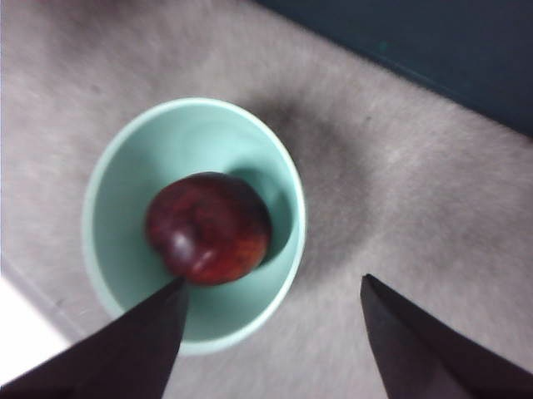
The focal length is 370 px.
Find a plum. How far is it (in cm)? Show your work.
Position in the image: (209, 227)
Edge pixels: (175, 181), (244, 274)
Apparent size = √((244 - 175)² + (274 - 181)²) = 116 px
Physical size ≈ 5.9 cm
Depth = focal length · physical size / apparent size = 370 · 5.9 / 116 = 18.8 cm
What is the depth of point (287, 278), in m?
0.172
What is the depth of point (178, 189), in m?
0.186
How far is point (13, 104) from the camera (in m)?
0.303
